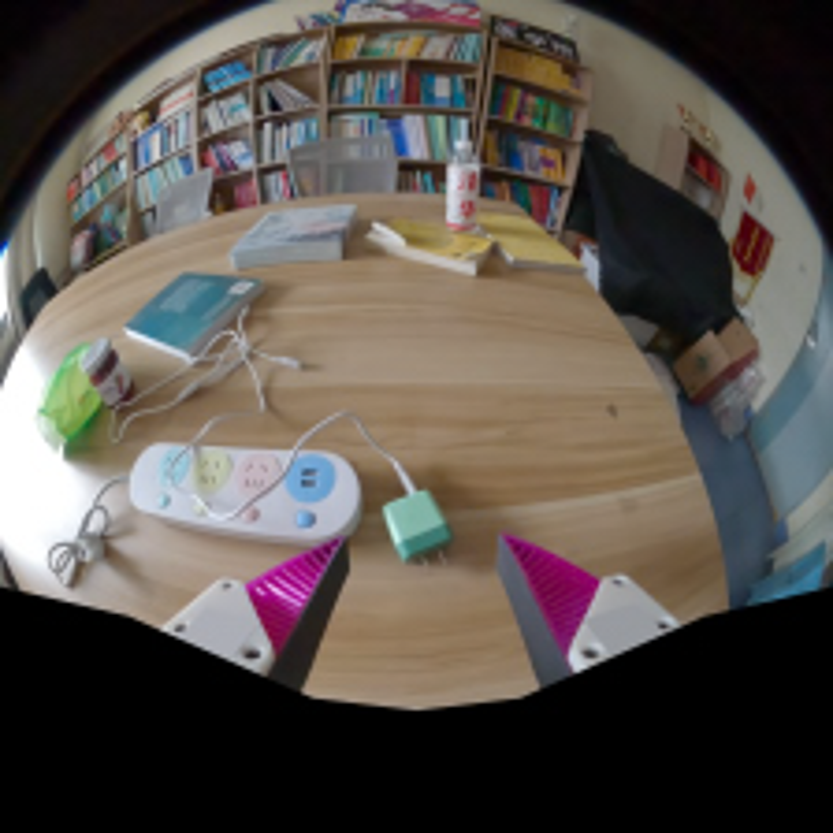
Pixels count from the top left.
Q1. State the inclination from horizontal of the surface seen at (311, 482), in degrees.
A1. 1

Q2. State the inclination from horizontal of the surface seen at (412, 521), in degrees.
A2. 10

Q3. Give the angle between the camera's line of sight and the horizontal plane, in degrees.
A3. 54

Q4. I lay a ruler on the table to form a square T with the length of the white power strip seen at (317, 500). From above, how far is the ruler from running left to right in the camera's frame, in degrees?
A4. 84

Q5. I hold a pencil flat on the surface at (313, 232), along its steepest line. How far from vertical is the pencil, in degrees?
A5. 87

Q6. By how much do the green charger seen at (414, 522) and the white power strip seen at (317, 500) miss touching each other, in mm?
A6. 17

